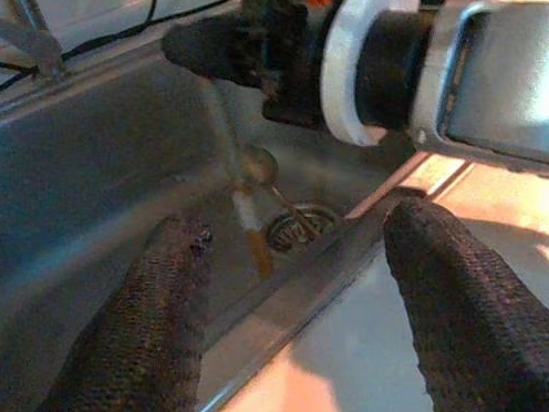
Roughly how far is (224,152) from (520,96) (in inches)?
18.30

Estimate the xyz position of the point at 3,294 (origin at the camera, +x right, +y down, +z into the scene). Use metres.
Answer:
(-0.265, 0.086, 0.429)

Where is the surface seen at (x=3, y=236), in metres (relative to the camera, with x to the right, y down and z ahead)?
(-0.266, 0.030, 0.430)

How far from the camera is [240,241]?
0.508m

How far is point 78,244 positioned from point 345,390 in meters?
0.414

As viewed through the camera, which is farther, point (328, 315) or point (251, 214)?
point (251, 214)

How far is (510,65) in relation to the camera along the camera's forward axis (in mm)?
133

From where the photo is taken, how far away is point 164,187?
21.23 inches

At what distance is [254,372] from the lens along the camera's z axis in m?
0.151

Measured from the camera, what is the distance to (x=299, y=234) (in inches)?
20.20

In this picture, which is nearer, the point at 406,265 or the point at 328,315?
the point at 406,265

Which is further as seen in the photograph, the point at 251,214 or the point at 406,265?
the point at 251,214

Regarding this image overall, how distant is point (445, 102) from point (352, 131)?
0.126ft

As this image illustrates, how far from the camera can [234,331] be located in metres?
0.166

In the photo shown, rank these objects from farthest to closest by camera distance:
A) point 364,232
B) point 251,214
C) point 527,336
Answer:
point 251,214, point 364,232, point 527,336

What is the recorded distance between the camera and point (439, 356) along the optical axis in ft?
0.251

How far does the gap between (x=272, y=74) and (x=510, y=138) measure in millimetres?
90

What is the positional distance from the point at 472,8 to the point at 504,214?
0.090m

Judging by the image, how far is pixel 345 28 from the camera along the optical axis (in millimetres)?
159

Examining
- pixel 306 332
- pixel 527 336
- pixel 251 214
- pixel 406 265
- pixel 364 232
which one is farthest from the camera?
pixel 251 214

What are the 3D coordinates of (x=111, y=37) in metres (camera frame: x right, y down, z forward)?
(-0.197, -0.204, 0.530)

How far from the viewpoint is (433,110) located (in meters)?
0.150

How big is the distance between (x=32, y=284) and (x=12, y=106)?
7.00 inches
